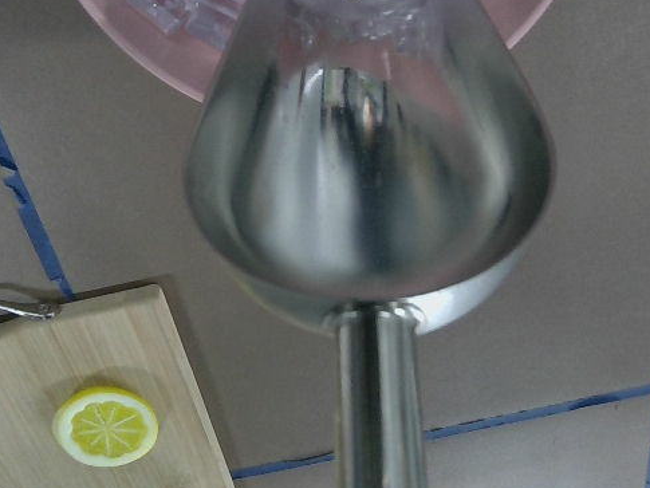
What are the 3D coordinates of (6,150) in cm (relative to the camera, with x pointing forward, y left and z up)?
(33.3, 17.3, 5.1)

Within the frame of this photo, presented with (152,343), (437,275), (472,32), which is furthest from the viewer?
(152,343)

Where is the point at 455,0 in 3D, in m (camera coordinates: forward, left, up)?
(0.145, -0.031, 0.058)

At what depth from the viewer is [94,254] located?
37.1cm

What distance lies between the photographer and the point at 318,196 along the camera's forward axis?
0.405 ft

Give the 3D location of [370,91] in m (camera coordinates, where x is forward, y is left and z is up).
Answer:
(0.131, -0.010, 0.033)

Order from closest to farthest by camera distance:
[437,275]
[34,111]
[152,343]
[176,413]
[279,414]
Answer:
[437,275] < [34,111] < [152,343] < [176,413] < [279,414]

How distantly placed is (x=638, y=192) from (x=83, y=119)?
0.34 metres

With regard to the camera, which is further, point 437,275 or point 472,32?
point 472,32

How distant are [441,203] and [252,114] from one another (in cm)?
4.4

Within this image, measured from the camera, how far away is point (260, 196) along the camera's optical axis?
0.12m

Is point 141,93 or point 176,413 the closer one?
point 141,93

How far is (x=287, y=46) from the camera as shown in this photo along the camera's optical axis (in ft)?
0.46

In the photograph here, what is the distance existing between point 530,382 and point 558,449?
0.08m

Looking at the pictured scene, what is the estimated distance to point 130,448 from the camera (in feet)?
1.34

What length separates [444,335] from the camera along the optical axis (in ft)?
1.42

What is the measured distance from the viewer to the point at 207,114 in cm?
13.4

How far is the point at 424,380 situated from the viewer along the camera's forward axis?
45.0 cm

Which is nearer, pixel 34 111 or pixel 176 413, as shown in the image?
pixel 34 111

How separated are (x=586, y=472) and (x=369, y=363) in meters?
0.49

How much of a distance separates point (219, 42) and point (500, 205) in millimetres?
176

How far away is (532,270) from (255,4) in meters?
0.32

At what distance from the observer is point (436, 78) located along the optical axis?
13.4cm
